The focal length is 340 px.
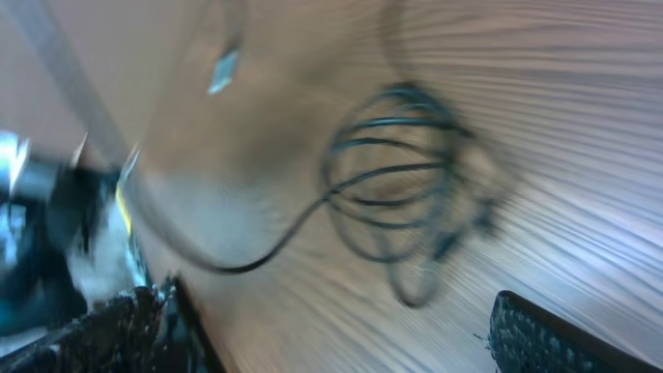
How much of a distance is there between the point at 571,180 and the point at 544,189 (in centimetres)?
1.8

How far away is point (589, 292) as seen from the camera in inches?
8.56

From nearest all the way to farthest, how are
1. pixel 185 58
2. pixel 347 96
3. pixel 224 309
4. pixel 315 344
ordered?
1. pixel 315 344
2. pixel 347 96
3. pixel 224 309
4. pixel 185 58

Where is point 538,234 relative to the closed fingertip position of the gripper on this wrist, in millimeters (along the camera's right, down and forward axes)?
(154, 2, 150)

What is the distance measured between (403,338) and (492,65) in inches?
9.98

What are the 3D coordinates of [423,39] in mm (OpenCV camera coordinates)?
(102, -155, 360)

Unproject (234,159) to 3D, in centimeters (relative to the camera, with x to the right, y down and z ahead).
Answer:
(-14.9, -4.0, 53.5)

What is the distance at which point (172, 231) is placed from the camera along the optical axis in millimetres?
601

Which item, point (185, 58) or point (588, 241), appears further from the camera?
point (185, 58)

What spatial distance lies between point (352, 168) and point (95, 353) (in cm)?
31.8

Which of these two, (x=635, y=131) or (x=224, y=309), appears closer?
(x=635, y=131)

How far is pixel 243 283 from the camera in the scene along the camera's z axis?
0.438m

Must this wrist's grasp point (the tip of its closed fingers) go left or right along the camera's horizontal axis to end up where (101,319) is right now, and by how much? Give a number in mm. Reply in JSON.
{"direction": "left", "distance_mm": 49}

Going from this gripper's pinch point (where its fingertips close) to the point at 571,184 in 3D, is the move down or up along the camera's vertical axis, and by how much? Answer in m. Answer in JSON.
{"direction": "up", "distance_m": 0.035}

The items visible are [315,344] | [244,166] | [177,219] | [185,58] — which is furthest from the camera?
[185,58]

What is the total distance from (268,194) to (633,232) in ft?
1.202

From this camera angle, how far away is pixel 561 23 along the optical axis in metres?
0.274

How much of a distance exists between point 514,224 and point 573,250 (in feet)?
0.133

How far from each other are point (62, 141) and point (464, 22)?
0.803m

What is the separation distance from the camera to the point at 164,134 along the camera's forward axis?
75.0cm

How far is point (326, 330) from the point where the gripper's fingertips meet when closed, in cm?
26.8

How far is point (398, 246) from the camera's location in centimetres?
31.3

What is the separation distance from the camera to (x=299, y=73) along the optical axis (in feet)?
1.587

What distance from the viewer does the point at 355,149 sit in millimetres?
378

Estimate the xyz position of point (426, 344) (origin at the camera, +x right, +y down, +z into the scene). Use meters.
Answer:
(0.080, 0.131, 0.274)

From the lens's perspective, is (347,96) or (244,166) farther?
(244,166)

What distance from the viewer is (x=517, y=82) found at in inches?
11.16
